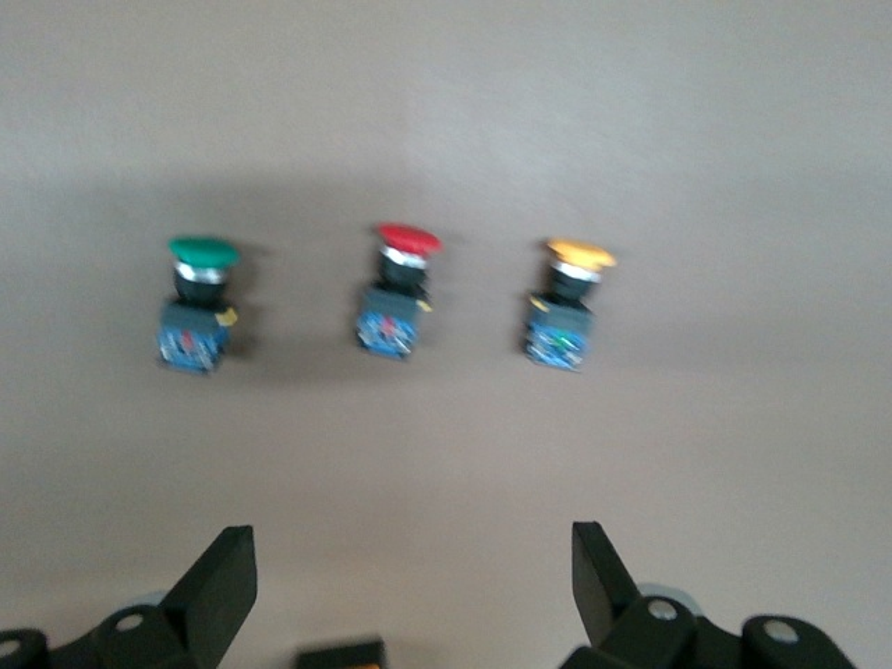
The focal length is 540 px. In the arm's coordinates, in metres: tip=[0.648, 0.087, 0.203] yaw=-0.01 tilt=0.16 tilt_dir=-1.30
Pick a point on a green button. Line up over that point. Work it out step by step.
Green button: at (200, 251)
Going straight down, the gripper lands at: (415, 343)
Offset right in the picture ~ -0.123 m
Offset up in the picture ~ 0.068 m
Picture right, in the arm's axes = (cos(yaw), sin(yaw)) = (cos(-0.01), sin(-0.01)) = (1.000, -0.010)
Picture up, in the arm's axes = (-sin(yaw), cos(yaw)) = (0.010, 1.000)
Move = offset right * picture right + offset up * picture up = -0.123 * (1.000, -0.010) + 0.068 * (0.010, 1.000) = (-0.122, 0.069) m
Target = tip + move = (0.648, 0.087) + (-0.122, 0.069) = (0.526, 0.156) m
Distance to move = sqrt((-0.122)**2 + 0.069**2) = 0.140 m
Lined up before moving (within 0.02 m)? 0.140 >= 0.02, so no
